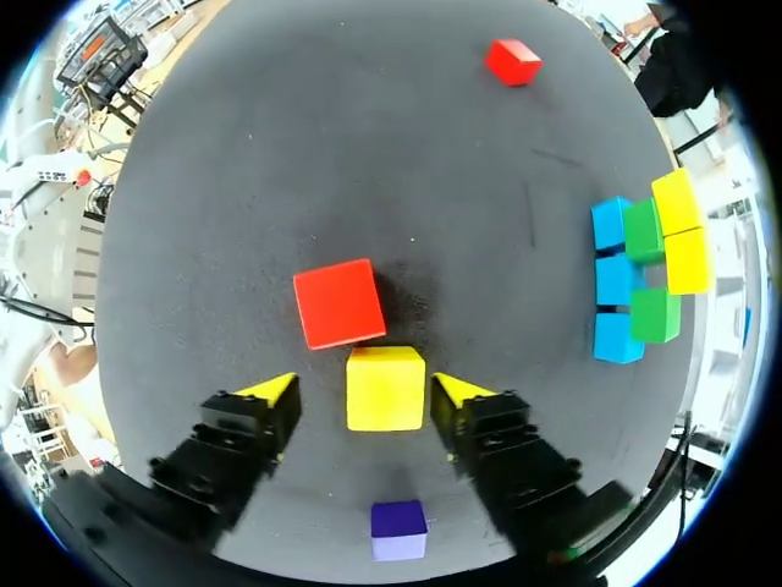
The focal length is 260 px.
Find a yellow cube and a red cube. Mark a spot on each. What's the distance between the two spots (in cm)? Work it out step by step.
Yellow cube: at (385, 388), depth ≈ 9.0 cm
Red cube: at (340, 302), depth ≈ 9.3 cm
Offset in the image plane ≈ 3.6 cm
Depth offset = 9.3 - 9.0 = 0.3 cm
Distance = √(offset in the image plane² + depth offset²) = √(3.6² + 0.3²) = 3.6 cm
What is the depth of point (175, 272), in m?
0.125
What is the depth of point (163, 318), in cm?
12.3
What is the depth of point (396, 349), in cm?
11.5
